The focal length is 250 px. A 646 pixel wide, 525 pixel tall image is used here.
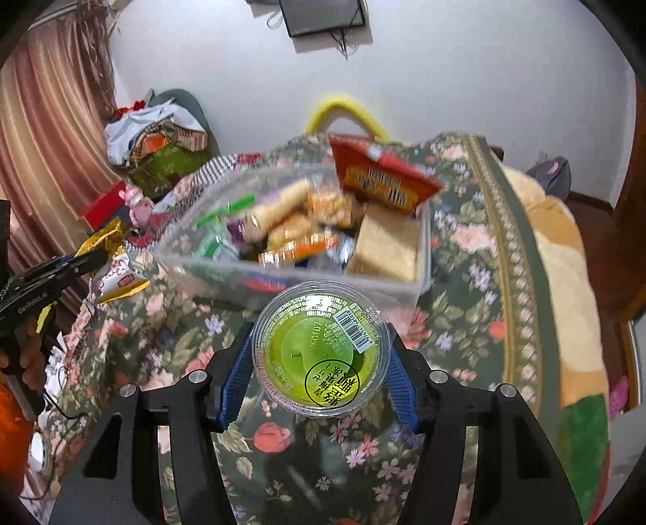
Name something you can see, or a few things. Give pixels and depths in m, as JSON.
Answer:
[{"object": "green jelly cup", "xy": [323, 355], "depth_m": 0.089}, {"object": "red packet", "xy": [384, 178], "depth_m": 0.179}, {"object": "bin", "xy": [258, 267], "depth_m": 0.177}]

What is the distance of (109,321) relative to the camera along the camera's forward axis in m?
0.33

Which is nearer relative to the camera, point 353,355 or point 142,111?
point 353,355

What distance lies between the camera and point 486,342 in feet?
0.53

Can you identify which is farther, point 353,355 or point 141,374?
point 141,374

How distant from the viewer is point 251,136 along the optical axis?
4.717 ft

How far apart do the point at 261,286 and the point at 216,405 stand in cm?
13.3

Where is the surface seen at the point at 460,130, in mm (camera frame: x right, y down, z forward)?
(793, -757, 1052)

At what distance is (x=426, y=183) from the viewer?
0.526 ft

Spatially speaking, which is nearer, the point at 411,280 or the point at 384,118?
the point at 411,280

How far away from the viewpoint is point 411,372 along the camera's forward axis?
7.6cm

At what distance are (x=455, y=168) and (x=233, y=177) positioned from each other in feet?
1.23

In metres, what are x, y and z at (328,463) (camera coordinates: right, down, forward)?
(0.009, 0.133, 0.131)

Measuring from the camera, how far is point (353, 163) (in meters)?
0.18

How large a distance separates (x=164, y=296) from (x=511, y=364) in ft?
1.29

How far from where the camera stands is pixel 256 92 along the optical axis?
119.7cm

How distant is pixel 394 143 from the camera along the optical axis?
630 millimetres

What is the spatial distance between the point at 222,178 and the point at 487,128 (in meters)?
1.42
